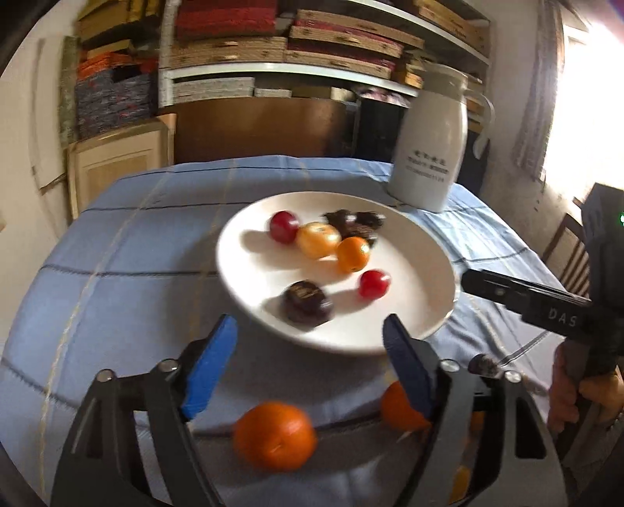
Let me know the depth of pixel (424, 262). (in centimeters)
26.9 centimetres.

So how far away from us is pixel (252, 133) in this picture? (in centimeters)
98.6 centimetres.

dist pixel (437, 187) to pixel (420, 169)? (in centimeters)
4.9 centimetres.

